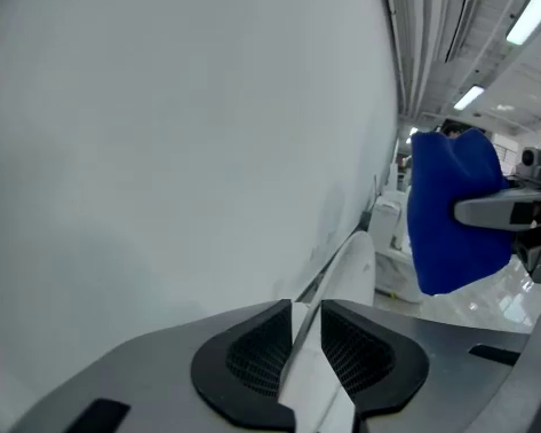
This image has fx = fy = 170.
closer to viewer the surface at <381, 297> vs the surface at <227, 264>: the surface at <227, 264>
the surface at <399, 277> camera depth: 0.988 meters
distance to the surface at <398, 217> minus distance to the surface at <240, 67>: 0.599 meters
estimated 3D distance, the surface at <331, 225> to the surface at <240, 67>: 0.997 meters
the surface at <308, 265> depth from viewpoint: 0.987 meters
